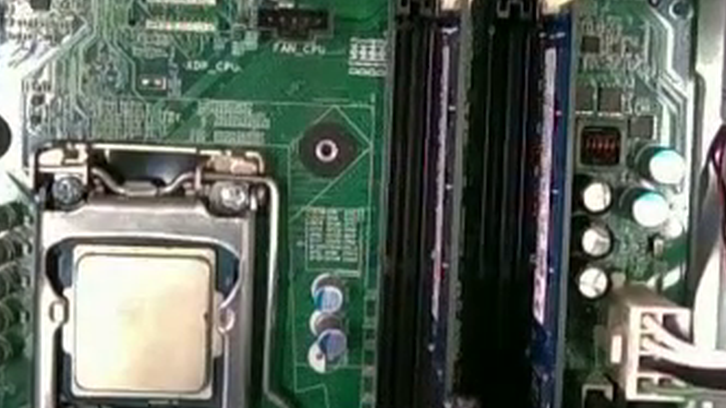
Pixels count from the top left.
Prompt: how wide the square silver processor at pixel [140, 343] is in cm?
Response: 3.0 cm.

